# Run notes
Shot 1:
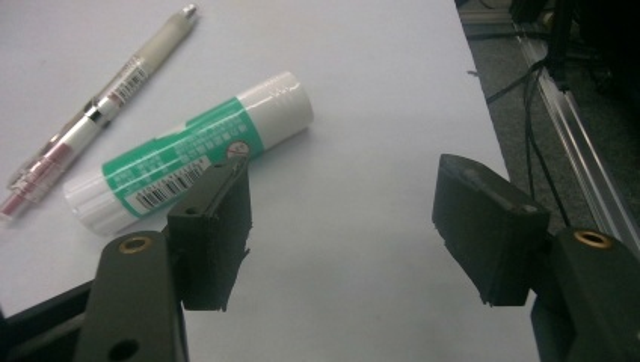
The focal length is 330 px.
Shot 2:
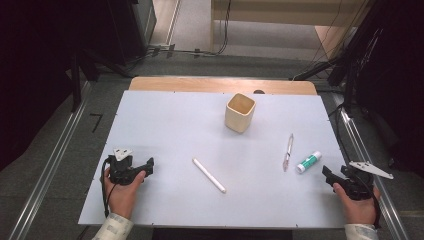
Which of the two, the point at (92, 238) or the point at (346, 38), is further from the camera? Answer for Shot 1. point at (346, 38)
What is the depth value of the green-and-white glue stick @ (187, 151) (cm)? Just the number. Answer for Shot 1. 12.7
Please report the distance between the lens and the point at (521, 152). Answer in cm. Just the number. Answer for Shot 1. 101.6
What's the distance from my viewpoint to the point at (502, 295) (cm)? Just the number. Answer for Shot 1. 7.6
